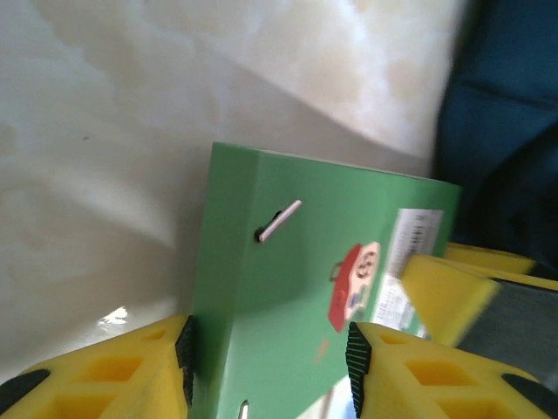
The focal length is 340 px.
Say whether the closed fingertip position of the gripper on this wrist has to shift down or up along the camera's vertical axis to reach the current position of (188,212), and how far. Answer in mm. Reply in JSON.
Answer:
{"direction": "up", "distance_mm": 34}

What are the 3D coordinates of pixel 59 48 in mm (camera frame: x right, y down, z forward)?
(-43, -33, 69)

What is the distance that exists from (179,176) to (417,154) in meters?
0.124

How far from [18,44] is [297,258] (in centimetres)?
7.6

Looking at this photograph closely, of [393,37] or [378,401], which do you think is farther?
[393,37]

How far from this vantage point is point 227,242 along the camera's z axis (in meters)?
0.080

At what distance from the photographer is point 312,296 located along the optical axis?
103 millimetres

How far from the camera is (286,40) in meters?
0.101

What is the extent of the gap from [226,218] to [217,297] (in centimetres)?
2.0

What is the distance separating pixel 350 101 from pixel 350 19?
27mm

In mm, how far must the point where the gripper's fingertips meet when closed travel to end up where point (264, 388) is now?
18

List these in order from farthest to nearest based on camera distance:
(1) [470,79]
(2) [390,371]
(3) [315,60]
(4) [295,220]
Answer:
(1) [470,79], (3) [315,60], (4) [295,220], (2) [390,371]

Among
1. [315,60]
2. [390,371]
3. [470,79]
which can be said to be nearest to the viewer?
[390,371]

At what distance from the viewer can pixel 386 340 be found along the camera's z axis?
0.079 meters

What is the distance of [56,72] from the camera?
0.228 ft

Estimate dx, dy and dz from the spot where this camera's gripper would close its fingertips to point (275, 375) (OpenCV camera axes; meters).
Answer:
(0.000, 0.014, 0.007)

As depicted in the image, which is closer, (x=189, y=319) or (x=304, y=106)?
(x=189, y=319)

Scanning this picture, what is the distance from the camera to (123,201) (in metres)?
0.087

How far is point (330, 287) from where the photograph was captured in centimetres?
11.0

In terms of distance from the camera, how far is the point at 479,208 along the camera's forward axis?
186 mm

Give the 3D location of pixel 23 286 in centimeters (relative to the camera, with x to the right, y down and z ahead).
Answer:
(-5.8, 1.7, 7.9)

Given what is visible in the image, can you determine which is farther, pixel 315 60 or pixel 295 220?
pixel 315 60

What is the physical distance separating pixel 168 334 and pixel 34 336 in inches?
1.39

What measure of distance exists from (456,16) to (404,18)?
0.130 ft

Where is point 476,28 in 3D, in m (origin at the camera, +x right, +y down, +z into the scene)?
(0.095, -0.086, 0.158)

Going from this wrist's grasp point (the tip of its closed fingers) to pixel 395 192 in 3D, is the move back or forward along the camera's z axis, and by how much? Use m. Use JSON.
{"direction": "forward", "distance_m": 0.031}

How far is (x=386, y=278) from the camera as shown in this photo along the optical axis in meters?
0.141
